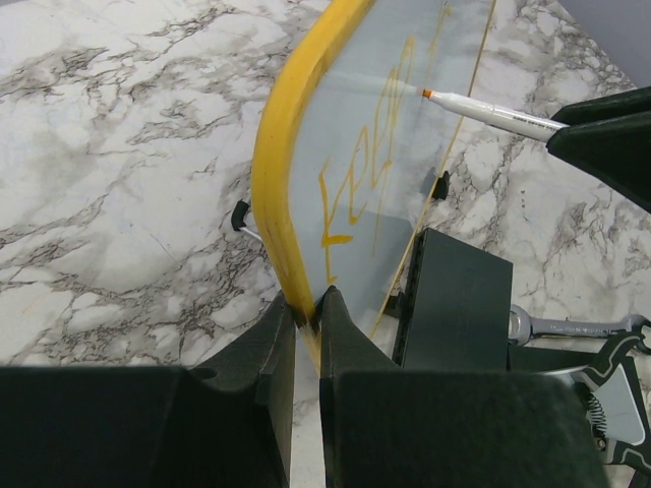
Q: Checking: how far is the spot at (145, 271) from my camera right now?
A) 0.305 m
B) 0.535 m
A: A
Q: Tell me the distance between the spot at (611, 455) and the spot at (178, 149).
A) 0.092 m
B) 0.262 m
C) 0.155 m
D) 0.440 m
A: D
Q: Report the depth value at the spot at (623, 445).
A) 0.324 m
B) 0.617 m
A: A
